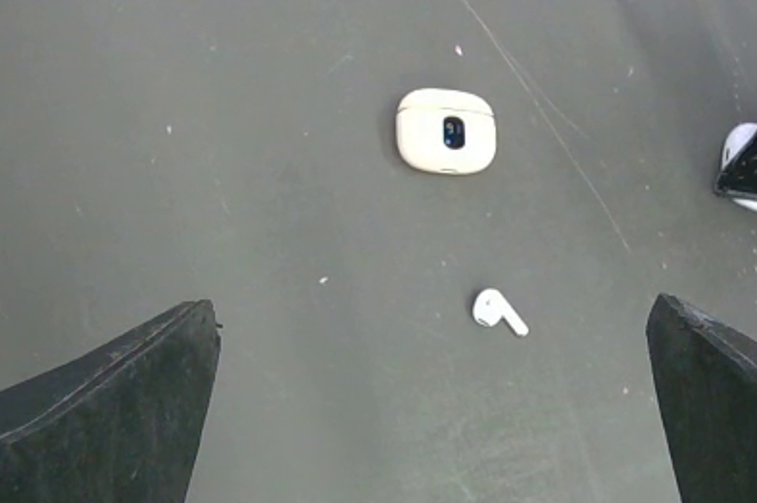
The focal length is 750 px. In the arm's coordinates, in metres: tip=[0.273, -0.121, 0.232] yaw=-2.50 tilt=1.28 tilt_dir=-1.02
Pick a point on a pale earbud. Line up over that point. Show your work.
Pale earbud: pixel (494, 308)
Where the gripper would land: (297, 440)
Gap right in the picture ~ 0.094 m
Gap up in the picture ~ 0.068 m
Picture right, in the arm's axes = (cos(yaw), sin(yaw)) = (cos(-2.50), sin(-2.50)) = (-0.801, -0.598)
Picture up, in the arm's axes = (-sin(yaw), cos(yaw)) = (0.598, -0.801)
Move = gap right * picture right + gap up * picture up = 0.094 * (-0.801, -0.598) + 0.068 * (0.598, -0.801) = (-0.035, -0.111) m
Target = tip + move = (0.273, -0.121) + (-0.035, -0.111) = (0.238, -0.232) m
Distance to move = sqrt((-0.035)**2 + (-0.111)**2) = 0.116 m
Lined up before moving (within 0.02 m)? 0.116 >= 0.02, so no
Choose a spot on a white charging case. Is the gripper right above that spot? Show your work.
White charging case: pixel (435, 116)
Where the gripper would land: (297, 440)
Gap right in the picture ~ 0.057 m
Gap up in the picture ~ 0.161 m
Picture right, in the arm's axes = (cos(yaw), sin(yaw)) = (cos(-2.50), sin(-2.50)) = (-0.801, -0.598)
Picture up, in the arm's axes = (-sin(yaw), cos(yaw)) = (0.598, -0.801)
Move = gap right * picture right + gap up * picture up = 0.057 * (-0.801, -0.598) + 0.161 * (0.598, -0.801) = (0.051, -0.163) m
Target = tip + move = (0.273, -0.121) + (0.051, -0.163) = (0.324, -0.284) m
Distance to move = sqrt(0.051**2 + (-0.163)**2) = 0.171 m
Lined up (within 0.02 m)? 0.171 >= 0.02, so no
